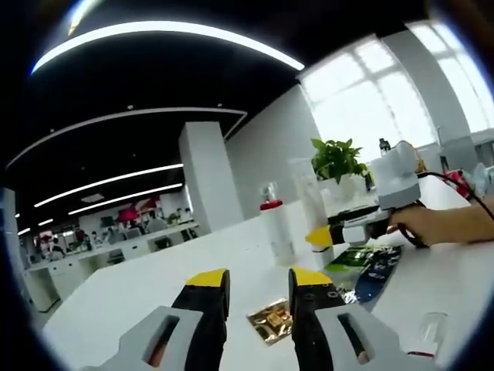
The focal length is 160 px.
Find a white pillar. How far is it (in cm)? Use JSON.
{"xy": [210, 182], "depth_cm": 280.9}
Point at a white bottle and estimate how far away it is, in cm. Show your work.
Location: (273, 216)
Endpoints: (264, 227), (286, 222)
Apparent span = √((286 − 264)² + (227 − 222)²) = 23 px
Physical span ≈ 4.6 cm
Distance from the camera = focal length × physical span ÷ apparent span = 160 × 4.6 ÷ 23 = 32.0 cm
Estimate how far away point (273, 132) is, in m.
2.988
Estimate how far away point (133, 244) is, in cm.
167.6
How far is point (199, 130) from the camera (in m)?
2.825
